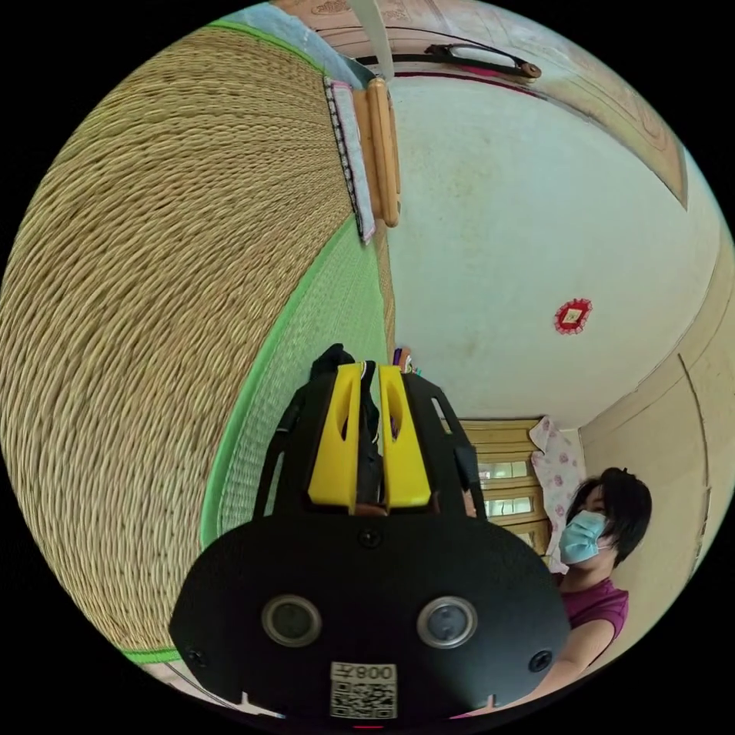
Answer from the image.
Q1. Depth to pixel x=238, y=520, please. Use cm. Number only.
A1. 13.0

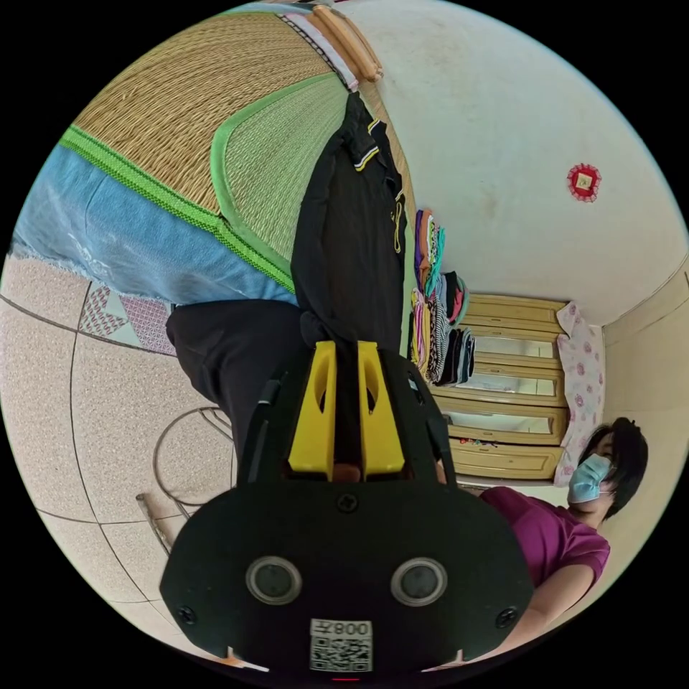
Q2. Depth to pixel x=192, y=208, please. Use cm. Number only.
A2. 11.7

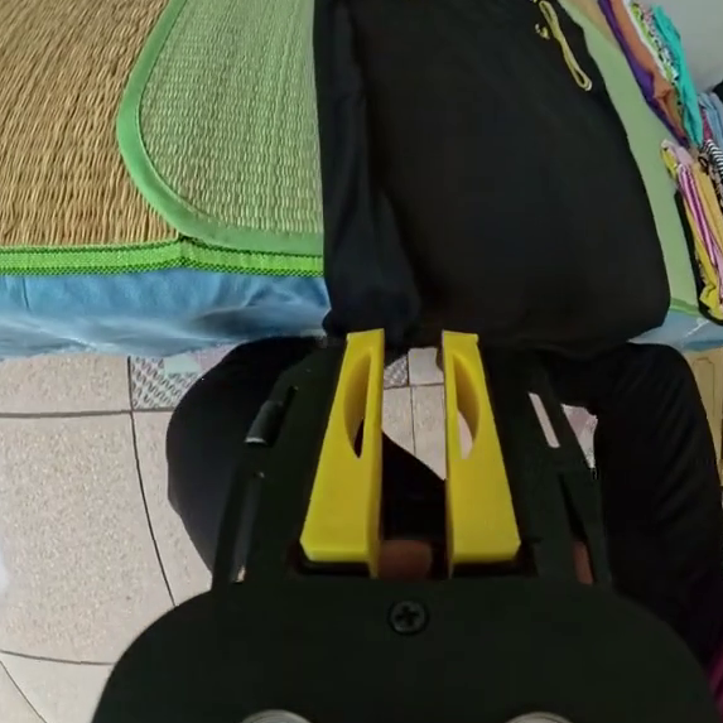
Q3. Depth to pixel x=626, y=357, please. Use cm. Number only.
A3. 55.7

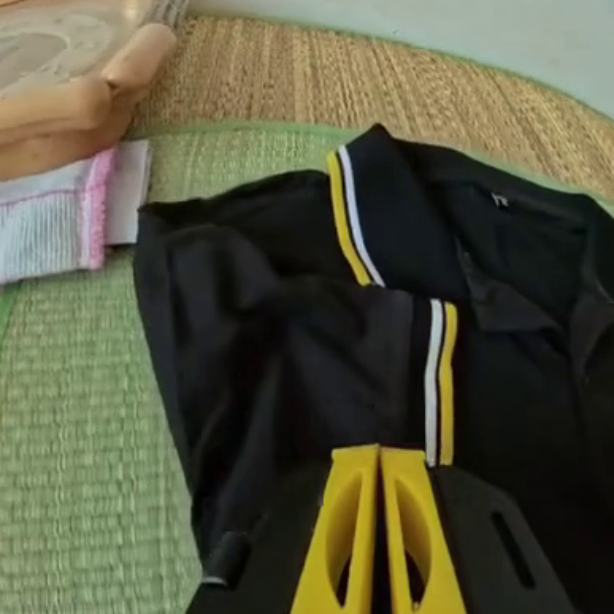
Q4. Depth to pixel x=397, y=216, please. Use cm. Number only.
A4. 35.0

